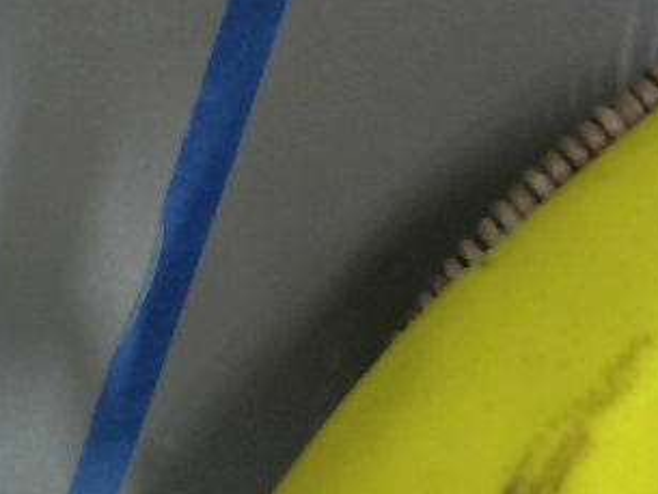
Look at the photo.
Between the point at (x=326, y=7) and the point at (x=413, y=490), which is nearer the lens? Comparing the point at (x=413, y=490) and the point at (x=326, y=7), the smaller distance from the camera belongs to the point at (x=413, y=490).
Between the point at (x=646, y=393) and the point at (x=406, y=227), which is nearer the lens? Comparing the point at (x=406, y=227) and the point at (x=646, y=393), the smaller distance from the camera belongs to the point at (x=646, y=393).
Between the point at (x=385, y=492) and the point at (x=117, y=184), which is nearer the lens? Comparing the point at (x=117, y=184) and the point at (x=385, y=492), the smaller distance from the camera belongs to the point at (x=385, y=492).
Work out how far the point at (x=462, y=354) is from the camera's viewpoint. In camera coordinates, the point at (x=462, y=354) has a depth of 0.126 metres.
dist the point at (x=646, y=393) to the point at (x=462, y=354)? The 3D distance between the point at (x=646, y=393) and the point at (x=462, y=354) comes to 0.021 metres.
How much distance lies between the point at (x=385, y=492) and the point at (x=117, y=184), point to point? The straight-line distance between the point at (x=385, y=492) and the point at (x=117, y=184) is 0.073 metres.
